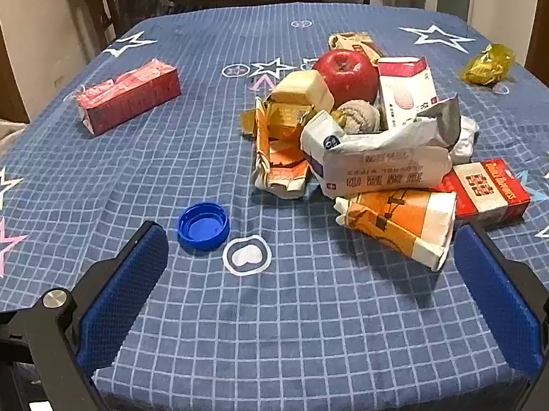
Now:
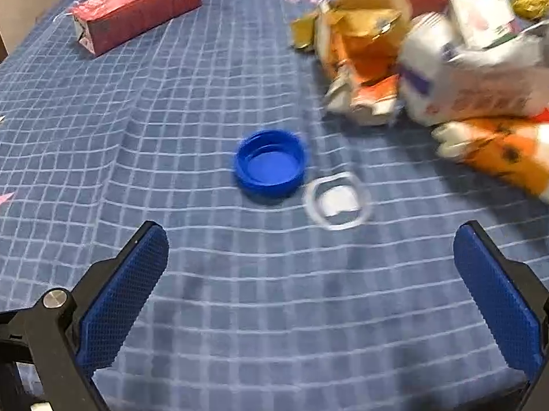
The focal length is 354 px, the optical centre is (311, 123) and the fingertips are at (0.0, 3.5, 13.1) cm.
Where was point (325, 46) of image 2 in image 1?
[258, 135]
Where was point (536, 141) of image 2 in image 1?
[426, 209]
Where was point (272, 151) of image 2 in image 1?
[206, 218]
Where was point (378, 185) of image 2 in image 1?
[283, 245]
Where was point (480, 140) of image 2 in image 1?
[354, 212]
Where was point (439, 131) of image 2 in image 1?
[334, 204]
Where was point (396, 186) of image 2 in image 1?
[298, 246]
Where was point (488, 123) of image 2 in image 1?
[381, 196]
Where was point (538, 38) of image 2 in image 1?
[434, 117]
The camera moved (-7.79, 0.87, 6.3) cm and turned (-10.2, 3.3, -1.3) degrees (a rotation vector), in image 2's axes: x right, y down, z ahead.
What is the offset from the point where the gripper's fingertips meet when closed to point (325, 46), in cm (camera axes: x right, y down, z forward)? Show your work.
In image 1: (258, 135)
Lens distortion: small
Without the rotation = (258, 135) rotated by (10.2, -3.3, 1.3) degrees = (237, 70)
Disparity in x = 237 - 325 = -88 px
Pixels from centre = 237 - 311 = -74 px
Depth = (focal length * move right - pixels from centre * move ahead) / disparity = (354 * (-7.79) - (-74) * 6.3) / (-88) = (-2757.66 - (-466.2)) / (-88) = -2291.46 / (-88) = 26.0 cm
Right of the camera ≈ 1.1 cm
Down from the camera ≈ -5.8 cm
From the fingertips = (right, down, depth) - fingertips = (1.1, -5.8, 26.0) - (0.0, 3.5, 13.1) = (1.1, -9.3, 12.9) cm
Would the fingertips close on that exact spot? no
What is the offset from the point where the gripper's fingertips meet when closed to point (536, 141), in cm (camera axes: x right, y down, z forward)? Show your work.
In image 1: (426, 209)
Lens distortion: too large to triangulate
Depth by eye ≈ 19.4 cm
Right of the camera ≈ 14.5 cm
Down from the camera ≈ 1.2 cm
From the fingertips = (right, down, depth) - fingertips = (14.5, 1.2, 19.4) - (0.0, 3.5, 13.1) = (14.5, -2.3, 6.3) cm
Would the fingertips close on that exact spot? no
